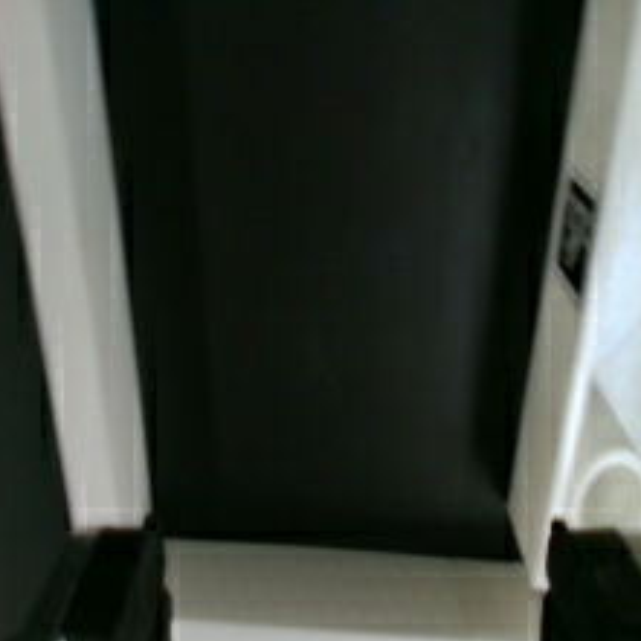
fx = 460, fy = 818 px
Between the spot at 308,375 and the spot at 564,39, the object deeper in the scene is the spot at 308,375.
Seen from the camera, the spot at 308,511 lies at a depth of 22.4 cm.
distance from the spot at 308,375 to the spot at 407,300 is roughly 4.8 cm
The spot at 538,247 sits 18.9 cm from the camera.
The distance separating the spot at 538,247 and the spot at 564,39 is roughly 4.6 cm.
